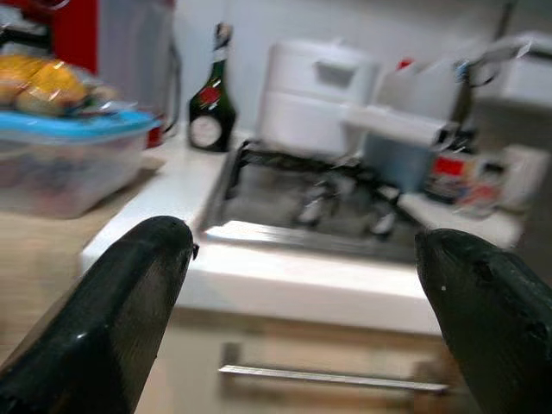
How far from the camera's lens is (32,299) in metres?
0.213

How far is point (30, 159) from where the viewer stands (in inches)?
9.32

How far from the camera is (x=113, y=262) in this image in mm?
67

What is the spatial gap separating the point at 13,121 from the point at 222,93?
1.444ft

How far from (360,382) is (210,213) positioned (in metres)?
0.186

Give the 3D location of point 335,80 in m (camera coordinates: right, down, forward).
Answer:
(0.087, -0.184, 0.518)

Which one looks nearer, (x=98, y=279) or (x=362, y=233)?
(x=98, y=279)

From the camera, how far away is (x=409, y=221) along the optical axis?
0.387 m

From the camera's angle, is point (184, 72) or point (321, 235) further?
point (184, 72)

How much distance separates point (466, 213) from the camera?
52.6cm

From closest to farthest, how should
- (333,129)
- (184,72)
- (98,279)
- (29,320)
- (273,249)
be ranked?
1. (98,279)
2. (29,320)
3. (273,249)
4. (333,129)
5. (184,72)

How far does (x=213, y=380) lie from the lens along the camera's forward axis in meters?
0.271

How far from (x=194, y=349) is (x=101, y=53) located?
1.508 ft

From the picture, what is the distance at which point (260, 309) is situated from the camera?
244 millimetres

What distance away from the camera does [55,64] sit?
0.269 m

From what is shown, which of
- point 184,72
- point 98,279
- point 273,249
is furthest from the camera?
point 184,72

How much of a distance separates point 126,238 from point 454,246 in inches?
3.00

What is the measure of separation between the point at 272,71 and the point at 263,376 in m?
0.450

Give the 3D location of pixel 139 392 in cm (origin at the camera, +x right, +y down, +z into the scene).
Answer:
(-2.9, 3.9, 7.2)

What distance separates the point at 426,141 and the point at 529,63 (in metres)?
0.421

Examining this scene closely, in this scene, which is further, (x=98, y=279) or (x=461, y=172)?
(x=461, y=172)

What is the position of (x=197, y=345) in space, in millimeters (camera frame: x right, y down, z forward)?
(-60, 107, 260)

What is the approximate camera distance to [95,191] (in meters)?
0.289
